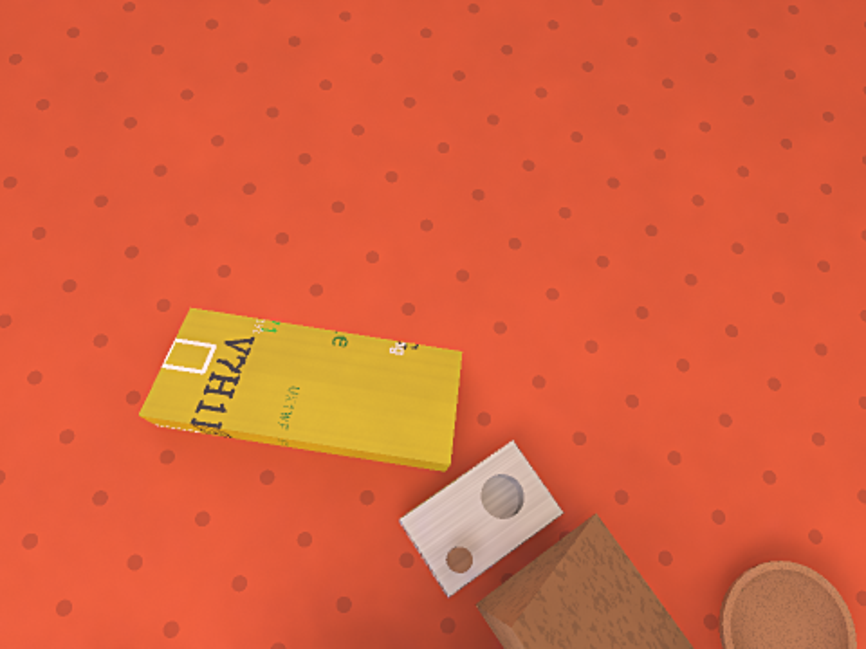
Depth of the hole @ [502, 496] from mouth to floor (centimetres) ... 1.3cm
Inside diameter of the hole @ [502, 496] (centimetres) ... 1.9cm
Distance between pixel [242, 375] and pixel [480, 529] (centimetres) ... 12.6cm
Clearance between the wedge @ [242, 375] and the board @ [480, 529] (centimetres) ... 0.6cm
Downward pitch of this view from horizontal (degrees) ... 72°
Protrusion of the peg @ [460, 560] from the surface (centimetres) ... 1.0cm
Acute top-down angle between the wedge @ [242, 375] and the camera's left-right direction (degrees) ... 9°
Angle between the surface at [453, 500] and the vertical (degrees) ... 90°
